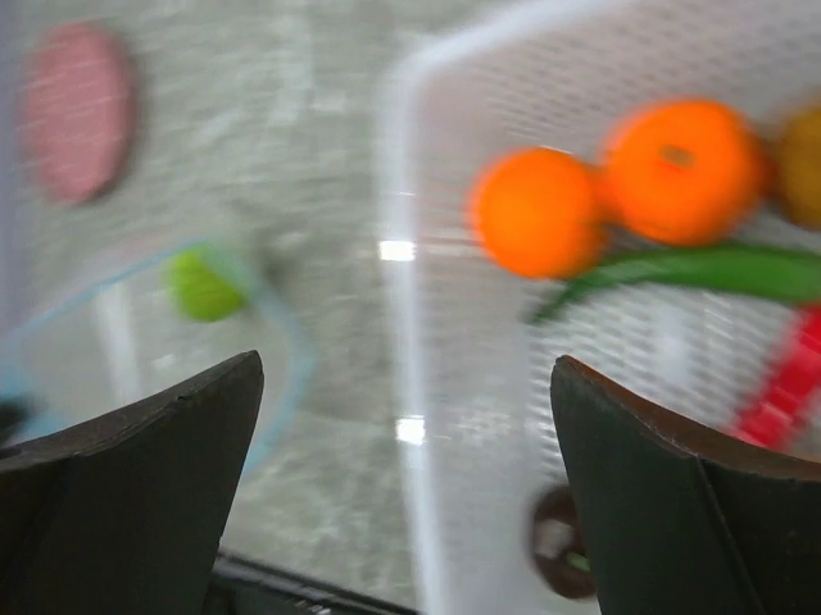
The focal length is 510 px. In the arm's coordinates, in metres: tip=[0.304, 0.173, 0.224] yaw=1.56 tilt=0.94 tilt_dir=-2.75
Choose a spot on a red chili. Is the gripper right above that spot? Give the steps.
Red chili: pixel (785, 386)
Going straight down, the gripper lands at: (566, 321)
Gap right in the image ≈ 0.118 m
Gap up in the image ≈ -0.029 m
Image right, in the arm's axes = (cos(yaw), sin(yaw)) = (cos(1.56), sin(1.56)) = (0.011, 1.000)
Image up, in the arm's axes = (-sin(yaw), cos(yaw)) = (-1.000, 0.011)
Move = gap right · image right + gap up · image up = 0.118 · (0.011, 1.000) + (-0.029) · (-1.000, 0.011) = (0.030, 0.118) m
Goal = tip + move = (0.304, 0.173) + (0.030, 0.118) = (0.334, 0.291) m
Distance to move = √(0.030² + 0.118²) = 0.122 m
Lined up (within 0.02 m)? 0.122 ≥ 0.02, so no
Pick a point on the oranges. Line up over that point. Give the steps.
Oranges: pixel (539, 212)
Going straight down, the gripper lands at: (566, 321)
Gap right in the image ≈ 0.001 m
Gap up in the image ≈ 0.063 m
Image right, in the arm's axes = (cos(yaw), sin(yaw)) = (cos(1.56), sin(1.56)) = (0.011, 1.000)
Image up, in the arm's axes = (-sin(yaw), cos(yaw)) = (-1.000, 0.011)
Move = gap right · image right + gap up · image up = 0.001 · (0.011, 1.000) + 0.063 · (-1.000, 0.011) = (-0.063, 0.002) m
Goal = tip + move = (0.304, 0.173) + (-0.063, 0.002) = (0.241, 0.175) m
Distance to move = √((-0.063)² + 0.002²) = 0.063 m
Lined up to begin with (within 0.02 m)? 0.063 ≥ 0.02, so no
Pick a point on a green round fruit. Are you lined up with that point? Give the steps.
Green round fruit: pixel (207, 286)
Going straight down, the gripper lands at: (566, 321)
Gap right in the image ≈ -0.290 m
Gap up in the image ≈ 0.023 m
Image right, in the arm's axes = (cos(yaw), sin(yaw)) = (cos(1.56), sin(1.56)) = (0.011, 1.000)
Image up, in the arm's axes = (-sin(yaw), cos(yaw)) = (-1.000, 0.011)
Move = gap right · image right + gap up · image up = -0.290 · (0.011, 1.000) + 0.023 · (-1.000, 0.011) = (-0.026, -0.290) m
Goal = tip + move = (0.304, 0.173) + (-0.026, -0.290) = (0.278, -0.117) m
Distance to move = √((-0.026)² + (-0.290)²) = 0.291 m
Lined up (within 0.02 m)? 0.291 ≥ 0.02, so no
